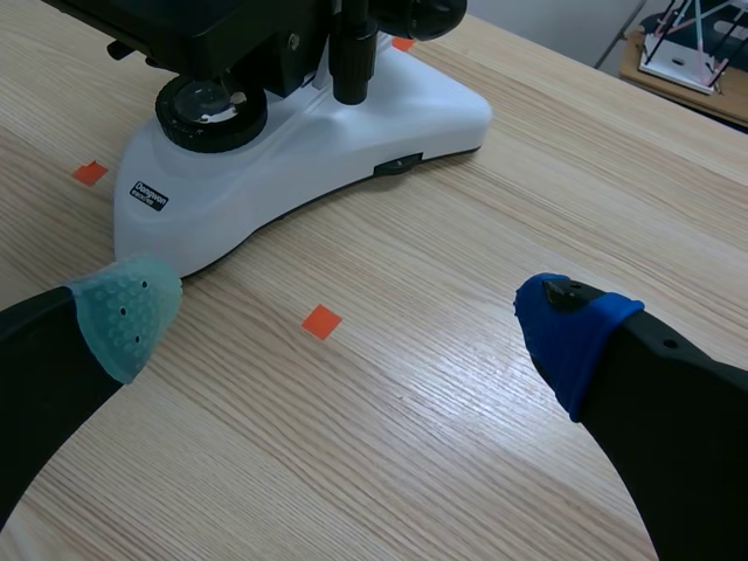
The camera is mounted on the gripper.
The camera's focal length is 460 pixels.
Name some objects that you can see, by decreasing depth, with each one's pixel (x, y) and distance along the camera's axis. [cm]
- white metal stand: [676, 63]; 99.3 cm
- orange tape square: [89, 174]; 34.2 cm
- orange tape square: [321, 321]; 30.5 cm
- white and black microscope: [271, 109]; 29.3 cm

